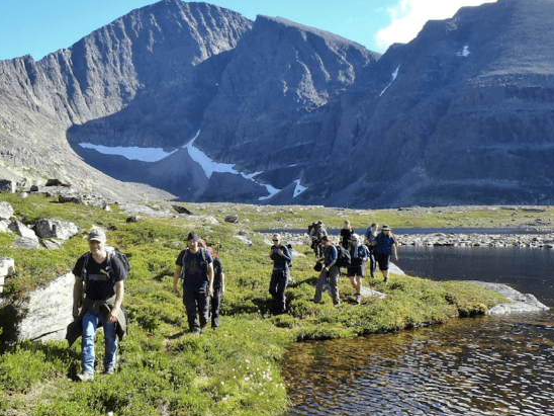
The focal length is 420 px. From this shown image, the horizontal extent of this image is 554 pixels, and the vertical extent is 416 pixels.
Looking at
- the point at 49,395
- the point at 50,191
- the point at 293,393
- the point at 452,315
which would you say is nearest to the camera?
the point at 49,395

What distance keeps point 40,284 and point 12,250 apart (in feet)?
17.0

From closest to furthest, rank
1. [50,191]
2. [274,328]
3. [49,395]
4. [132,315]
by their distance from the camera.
1. [49,395]
2. [132,315]
3. [274,328]
4. [50,191]

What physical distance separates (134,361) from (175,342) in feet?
7.81

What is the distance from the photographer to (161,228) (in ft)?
112

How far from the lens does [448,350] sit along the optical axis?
15981 mm

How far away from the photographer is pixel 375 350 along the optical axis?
15928mm

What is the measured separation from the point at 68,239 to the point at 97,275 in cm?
1899

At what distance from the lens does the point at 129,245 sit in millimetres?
29076

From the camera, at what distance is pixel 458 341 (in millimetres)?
17185

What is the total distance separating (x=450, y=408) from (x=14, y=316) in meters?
11.3

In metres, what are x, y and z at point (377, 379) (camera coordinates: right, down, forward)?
(3.03, 5.20, 13.00)

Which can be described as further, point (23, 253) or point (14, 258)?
point (23, 253)

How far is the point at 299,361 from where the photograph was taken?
1454 cm

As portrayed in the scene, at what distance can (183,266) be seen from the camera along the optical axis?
45.6 feet

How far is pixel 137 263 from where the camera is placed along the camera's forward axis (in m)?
22.8

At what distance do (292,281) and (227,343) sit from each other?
29.4ft

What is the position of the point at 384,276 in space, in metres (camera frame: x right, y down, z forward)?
(6.33, 4.09, 25.44)

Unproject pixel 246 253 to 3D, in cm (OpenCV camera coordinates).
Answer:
(-229, 334, 3071)

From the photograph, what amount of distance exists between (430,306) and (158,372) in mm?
15262

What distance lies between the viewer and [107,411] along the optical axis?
28.2 feet

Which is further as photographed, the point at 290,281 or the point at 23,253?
the point at 290,281

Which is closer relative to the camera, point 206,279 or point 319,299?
point 206,279
